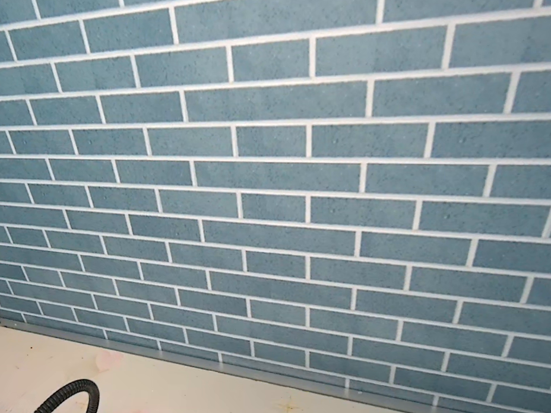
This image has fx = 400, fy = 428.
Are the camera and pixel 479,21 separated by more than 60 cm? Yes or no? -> No
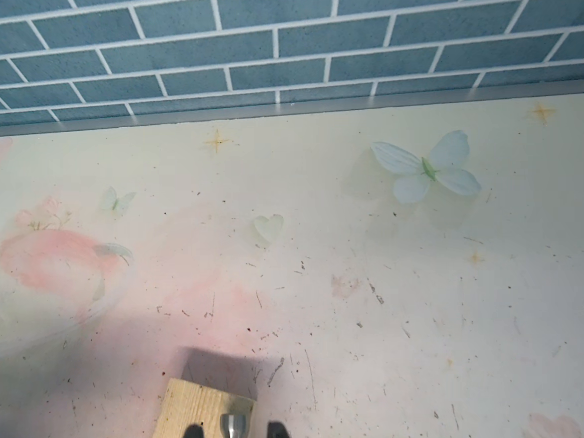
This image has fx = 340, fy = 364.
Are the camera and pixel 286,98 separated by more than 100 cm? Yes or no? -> No
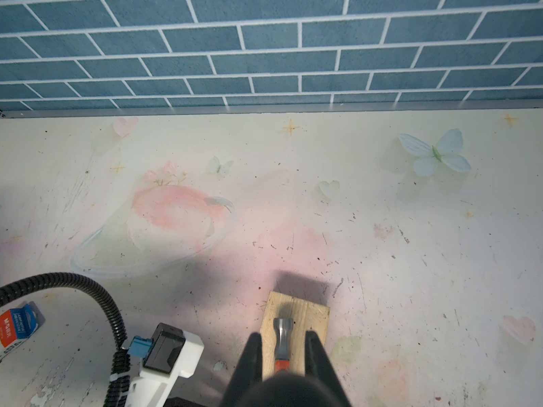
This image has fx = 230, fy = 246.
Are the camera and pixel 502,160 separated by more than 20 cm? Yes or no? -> Yes
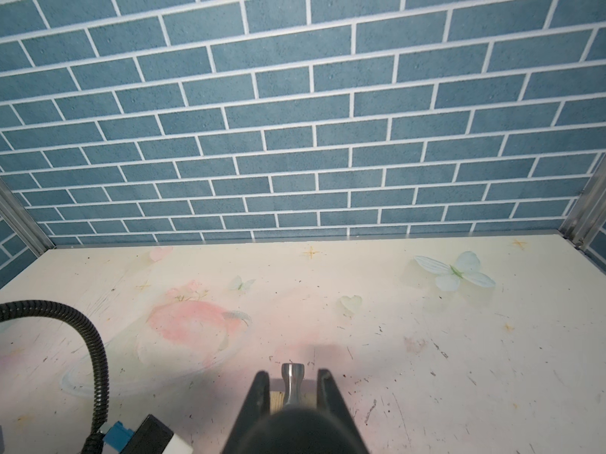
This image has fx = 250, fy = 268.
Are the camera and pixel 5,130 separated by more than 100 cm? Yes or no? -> No
